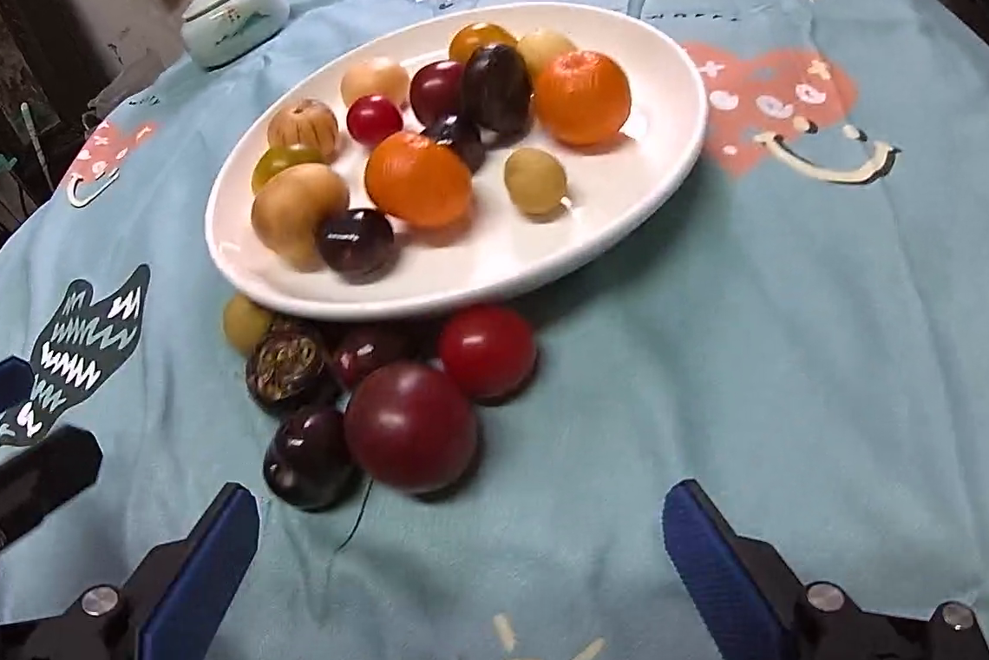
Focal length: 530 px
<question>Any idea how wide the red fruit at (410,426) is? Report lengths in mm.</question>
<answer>37 millimetres</answer>
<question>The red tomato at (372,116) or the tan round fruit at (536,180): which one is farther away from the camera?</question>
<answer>the red tomato</answer>
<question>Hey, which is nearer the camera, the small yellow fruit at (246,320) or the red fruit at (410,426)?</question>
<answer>the red fruit</answer>
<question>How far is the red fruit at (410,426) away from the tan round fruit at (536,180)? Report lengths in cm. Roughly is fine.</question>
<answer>11 centimetres</answer>
